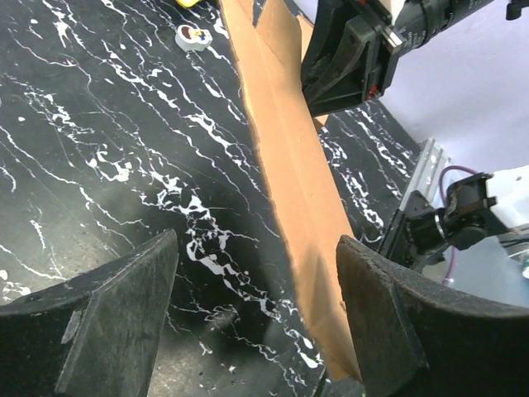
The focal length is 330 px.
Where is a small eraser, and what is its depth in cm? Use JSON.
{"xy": [192, 39], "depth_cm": 44.0}
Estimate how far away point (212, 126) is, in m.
0.42
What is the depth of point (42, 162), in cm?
30.0
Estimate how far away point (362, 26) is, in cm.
23.6
